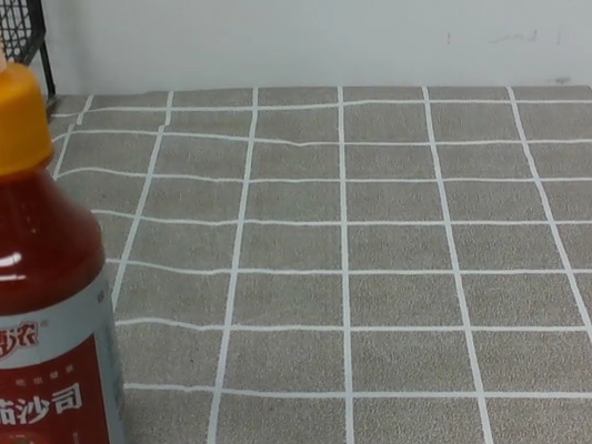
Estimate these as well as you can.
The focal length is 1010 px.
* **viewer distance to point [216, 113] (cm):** 57.3
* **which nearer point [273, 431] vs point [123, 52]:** point [273, 431]
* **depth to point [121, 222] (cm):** 47.9
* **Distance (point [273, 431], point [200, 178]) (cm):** 18.9
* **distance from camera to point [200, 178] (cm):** 51.5
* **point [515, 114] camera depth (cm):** 56.9
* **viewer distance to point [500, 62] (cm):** 59.2
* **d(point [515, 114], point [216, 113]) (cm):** 16.9
